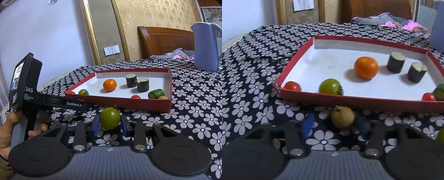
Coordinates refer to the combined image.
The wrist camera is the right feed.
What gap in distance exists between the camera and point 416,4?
204.5cm

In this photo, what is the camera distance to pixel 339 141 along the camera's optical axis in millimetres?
143

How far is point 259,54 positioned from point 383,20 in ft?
4.06

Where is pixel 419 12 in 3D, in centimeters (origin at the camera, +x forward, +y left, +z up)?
(230.7, -225.7, 197.9)

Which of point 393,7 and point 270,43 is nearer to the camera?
point 270,43

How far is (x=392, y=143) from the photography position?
0.13 m

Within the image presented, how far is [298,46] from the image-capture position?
33.2 cm

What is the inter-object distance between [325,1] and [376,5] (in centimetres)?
67.2

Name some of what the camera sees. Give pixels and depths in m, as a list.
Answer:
- green tomato (331, 86): 0.171 m
- small yellow-brown fruit (342, 116): 0.136 m
- red tray (373, 101): 0.152 m
- wooden headboard (373, 3): 1.160 m

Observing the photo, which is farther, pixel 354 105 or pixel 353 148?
pixel 354 105

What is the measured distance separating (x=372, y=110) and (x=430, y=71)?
0.21m

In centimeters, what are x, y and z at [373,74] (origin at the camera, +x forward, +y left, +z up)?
(21.6, -7.1, 2.8)

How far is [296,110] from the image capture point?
6.94 inches

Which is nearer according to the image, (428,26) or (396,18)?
(396,18)

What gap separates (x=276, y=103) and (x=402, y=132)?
169mm

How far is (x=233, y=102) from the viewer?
0.18m

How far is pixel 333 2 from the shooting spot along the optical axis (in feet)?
3.19
